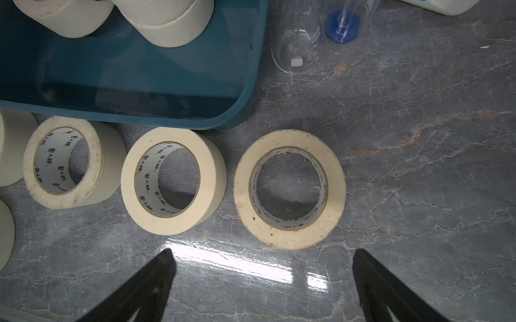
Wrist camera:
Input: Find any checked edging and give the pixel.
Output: no checked edging in view
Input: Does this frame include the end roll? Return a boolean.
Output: true
